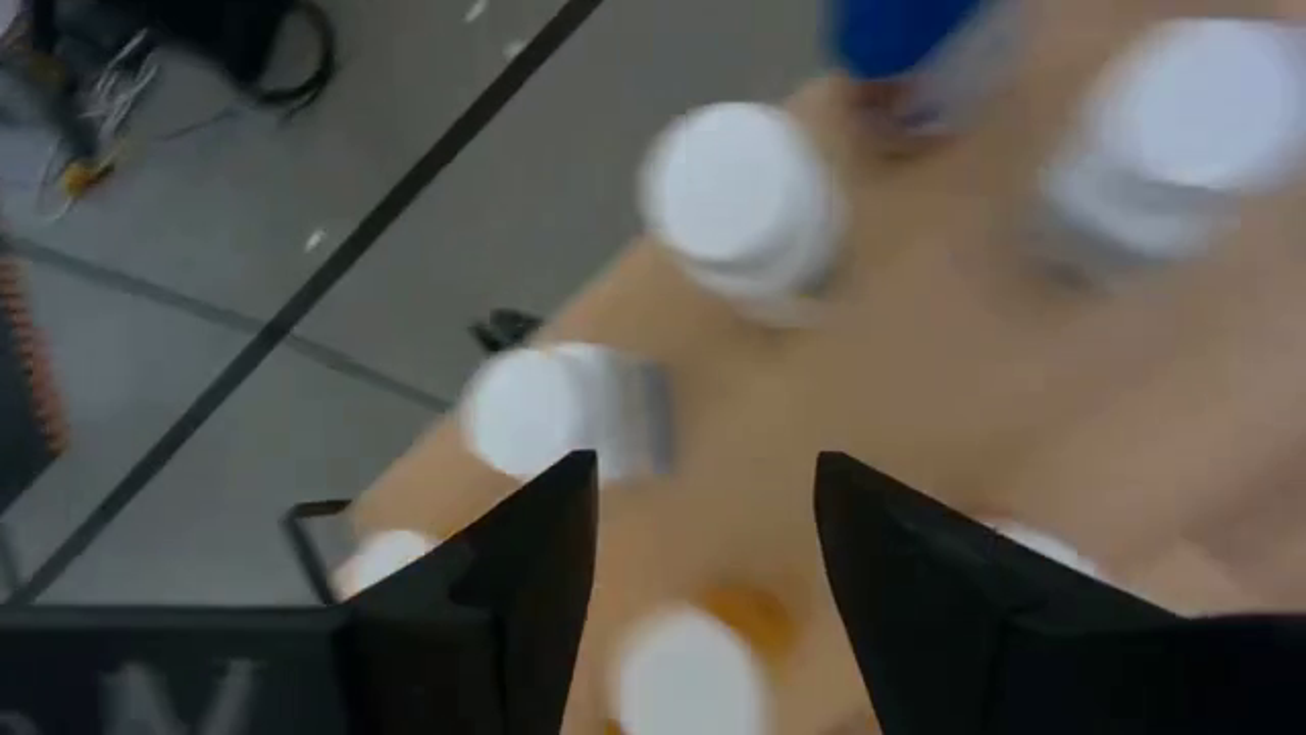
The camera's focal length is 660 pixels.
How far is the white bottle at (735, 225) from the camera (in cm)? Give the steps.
Physical span ≈ 4.7 cm
Edges: (700, 282), (799, 127)
Apparent span = √((799 - 700)² + (282 - 127)²) = 184 px
Depth = focal length × physical span / apparent span = 660 × 4.7 / 184 = 16.9 cm
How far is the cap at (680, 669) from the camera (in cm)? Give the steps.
Physical span ≈ 4.4 cm
Edges: (615, 669), (764, 669)
Apparent span = 764 - 615 = 149 px
Depth = focal length × physical span / apparent span = 660 × 4.4 / 149 = 19.5 cm
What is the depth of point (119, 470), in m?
1.915
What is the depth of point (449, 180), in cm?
157.4
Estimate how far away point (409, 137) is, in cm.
163.5
